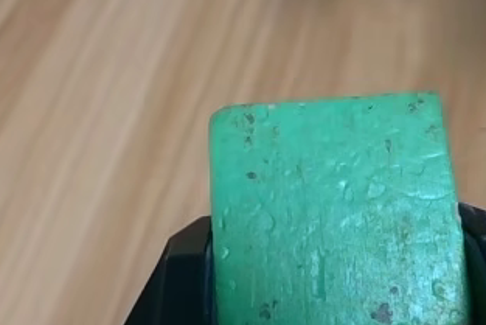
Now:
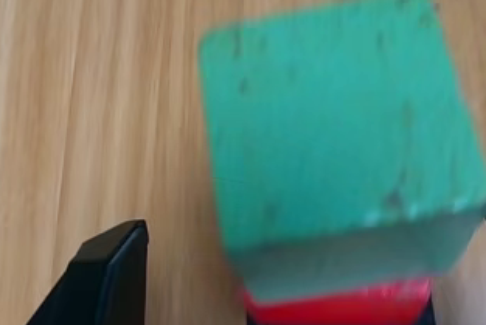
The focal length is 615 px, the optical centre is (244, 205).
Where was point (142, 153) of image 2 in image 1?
hidden
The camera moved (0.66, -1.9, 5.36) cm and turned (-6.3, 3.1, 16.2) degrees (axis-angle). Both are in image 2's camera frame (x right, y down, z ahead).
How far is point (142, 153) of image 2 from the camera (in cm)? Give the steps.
Same point in image 1: hidden, so can't triangulate
Depth ~ 18.9 cm
